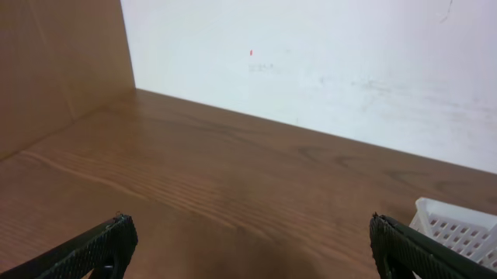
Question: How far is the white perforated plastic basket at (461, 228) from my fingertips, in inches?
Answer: 16.1in

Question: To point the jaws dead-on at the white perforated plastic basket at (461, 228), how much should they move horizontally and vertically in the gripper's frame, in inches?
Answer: right: 11.8in, down: 7.7in

